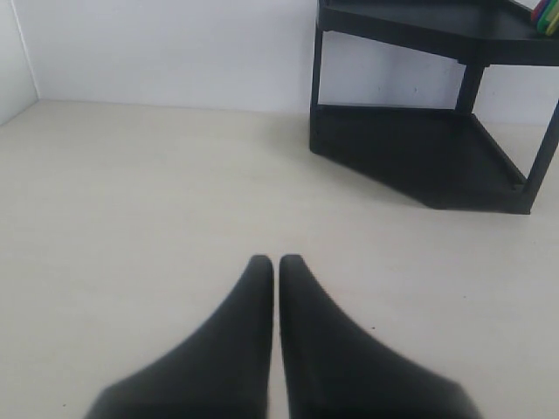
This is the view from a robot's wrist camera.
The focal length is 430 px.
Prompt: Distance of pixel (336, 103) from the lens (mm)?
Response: 676 mm

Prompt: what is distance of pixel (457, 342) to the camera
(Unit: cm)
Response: 32.5 cm

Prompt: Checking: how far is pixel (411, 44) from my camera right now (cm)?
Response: 42.2 cm

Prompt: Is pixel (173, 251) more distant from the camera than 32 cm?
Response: yep

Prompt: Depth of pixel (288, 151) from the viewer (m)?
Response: 0.585 m

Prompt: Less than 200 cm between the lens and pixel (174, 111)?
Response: yep

